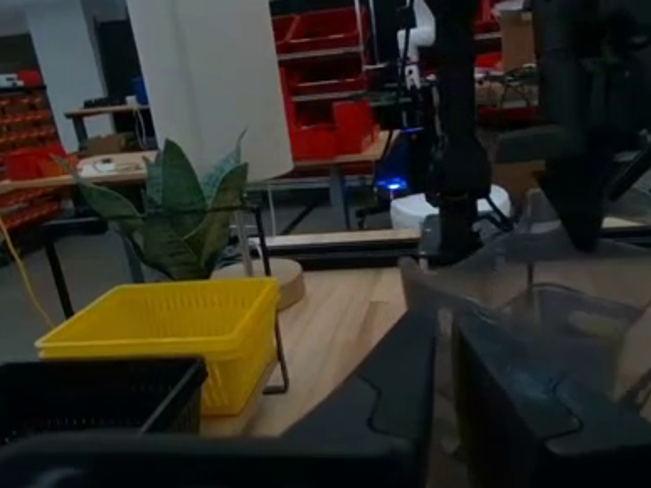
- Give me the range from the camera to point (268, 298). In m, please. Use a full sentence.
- Relative to the camera, point (268, 298) sits at a depth of 0.46 meters.
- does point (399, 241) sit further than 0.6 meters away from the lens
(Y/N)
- Y.
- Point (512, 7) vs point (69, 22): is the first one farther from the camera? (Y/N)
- N.
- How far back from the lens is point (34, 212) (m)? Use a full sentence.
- The camera is separated from point (34, 212) by 4.03 meters.
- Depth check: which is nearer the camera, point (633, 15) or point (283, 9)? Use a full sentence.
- Of point (633, 15) and point (283, 9), the lower depth value goes to point (633, 15).
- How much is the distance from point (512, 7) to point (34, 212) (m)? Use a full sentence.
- A straight line from point (512, 7) to point (34, 212) would be 3.39 meters long.
